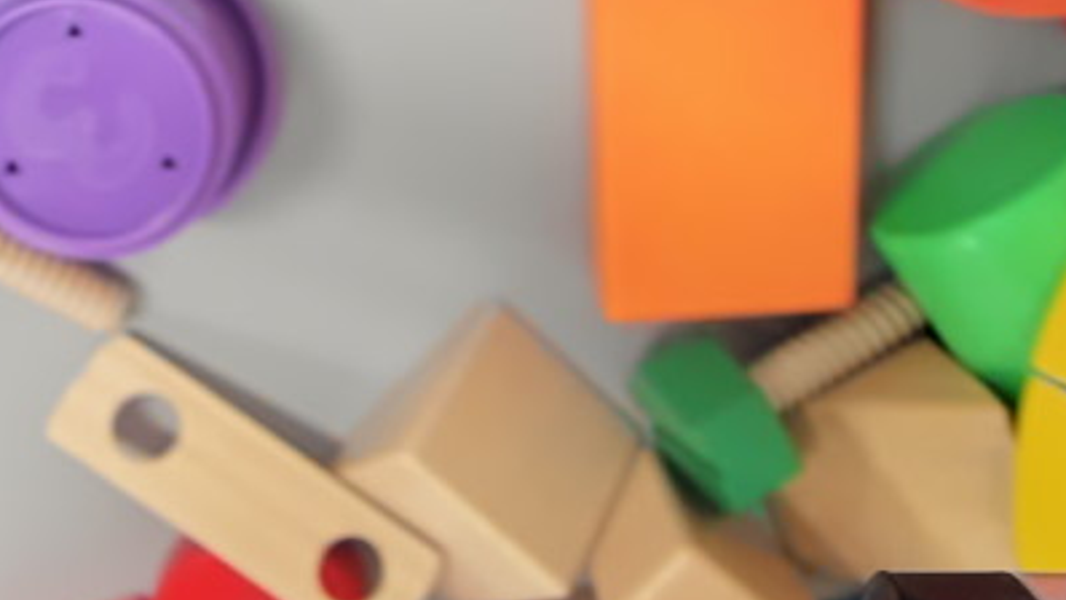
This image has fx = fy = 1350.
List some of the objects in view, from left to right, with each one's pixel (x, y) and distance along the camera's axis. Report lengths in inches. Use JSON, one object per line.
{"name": "green rounded block", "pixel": [713, 424], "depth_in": 9.8}
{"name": "natural wooden block", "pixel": [906, 462], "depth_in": 10.2}

